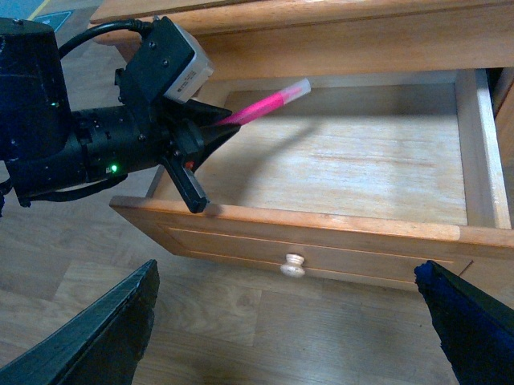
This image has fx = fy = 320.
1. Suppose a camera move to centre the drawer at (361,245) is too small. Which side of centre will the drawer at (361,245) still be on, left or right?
right
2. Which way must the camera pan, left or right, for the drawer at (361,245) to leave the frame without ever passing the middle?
left
